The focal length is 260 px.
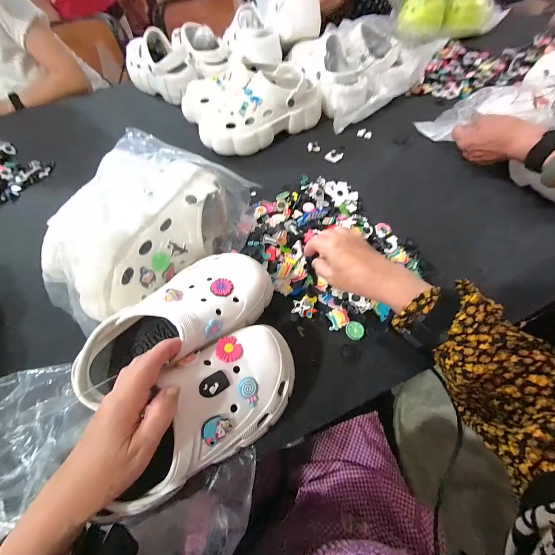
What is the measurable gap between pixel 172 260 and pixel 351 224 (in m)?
0.29

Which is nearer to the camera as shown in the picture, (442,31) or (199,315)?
(199,315)

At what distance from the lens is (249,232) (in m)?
0.46

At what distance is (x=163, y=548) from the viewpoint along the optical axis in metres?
0.28

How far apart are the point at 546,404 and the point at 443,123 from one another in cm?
52.5

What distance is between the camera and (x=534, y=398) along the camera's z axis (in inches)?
9.38

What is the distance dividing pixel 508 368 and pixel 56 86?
4.078 feet

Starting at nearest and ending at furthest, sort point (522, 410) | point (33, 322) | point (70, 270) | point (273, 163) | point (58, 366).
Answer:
point (522, 410) < point (70, 270) < point (58, 366) < point (33, 322) < point (273, 163)

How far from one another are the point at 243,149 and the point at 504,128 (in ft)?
1.48

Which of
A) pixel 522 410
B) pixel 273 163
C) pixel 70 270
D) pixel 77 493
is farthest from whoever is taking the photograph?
pixel 273 163

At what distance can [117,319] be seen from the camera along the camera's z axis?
0.971ft

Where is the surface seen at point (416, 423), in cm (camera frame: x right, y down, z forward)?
(30.8, 32.5, 58.0)

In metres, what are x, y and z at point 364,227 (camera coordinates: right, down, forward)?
(0.148, -0.085, 0.446)

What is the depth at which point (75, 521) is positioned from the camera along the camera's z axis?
18.5cm

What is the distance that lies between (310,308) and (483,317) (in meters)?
0.20

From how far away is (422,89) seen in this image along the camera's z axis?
0.67m

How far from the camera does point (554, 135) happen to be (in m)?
0.34

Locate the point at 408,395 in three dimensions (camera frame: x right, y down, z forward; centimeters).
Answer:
(30.1, 27.1, 59.9)

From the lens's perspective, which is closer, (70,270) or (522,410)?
(522,410)

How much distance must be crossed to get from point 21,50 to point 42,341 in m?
0.90

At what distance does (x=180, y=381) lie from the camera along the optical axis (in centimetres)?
24.8

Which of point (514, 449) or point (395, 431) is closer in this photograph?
point (514, 449)

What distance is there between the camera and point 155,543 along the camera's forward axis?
280 mm
